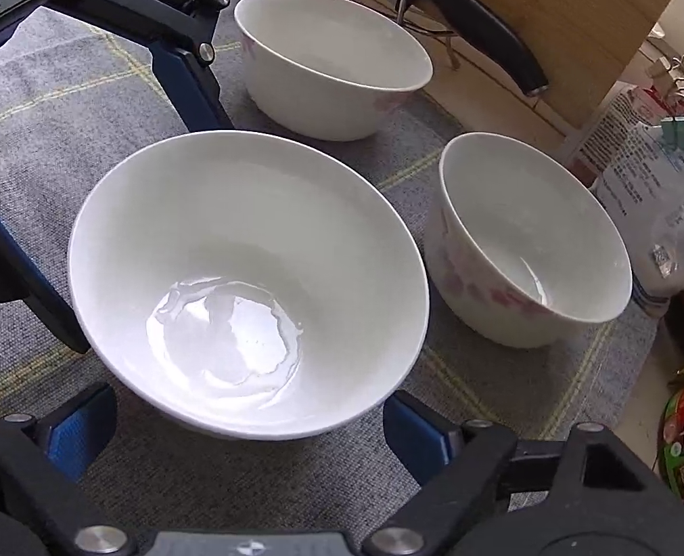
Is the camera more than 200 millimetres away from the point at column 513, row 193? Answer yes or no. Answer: yes
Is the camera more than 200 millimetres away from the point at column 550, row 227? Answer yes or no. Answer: yes
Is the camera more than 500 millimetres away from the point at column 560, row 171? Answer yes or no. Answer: no
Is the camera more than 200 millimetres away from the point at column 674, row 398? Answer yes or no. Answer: yes
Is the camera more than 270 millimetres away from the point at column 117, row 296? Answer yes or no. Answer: no
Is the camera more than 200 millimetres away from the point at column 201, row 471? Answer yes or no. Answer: no
